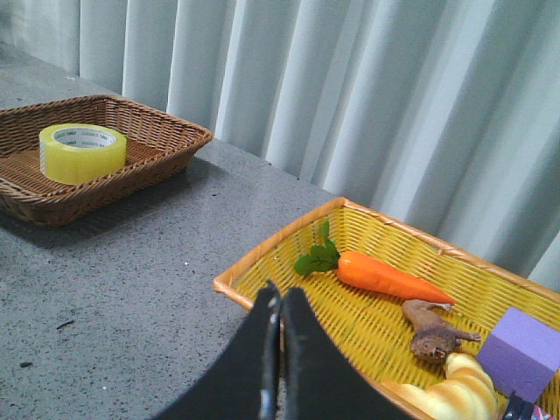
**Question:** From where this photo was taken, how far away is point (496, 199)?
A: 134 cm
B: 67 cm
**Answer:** B

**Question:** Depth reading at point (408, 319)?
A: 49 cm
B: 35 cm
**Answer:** A

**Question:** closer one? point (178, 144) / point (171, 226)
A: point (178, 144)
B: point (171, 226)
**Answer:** B

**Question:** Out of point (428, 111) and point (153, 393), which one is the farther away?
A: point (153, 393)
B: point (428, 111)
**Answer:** B

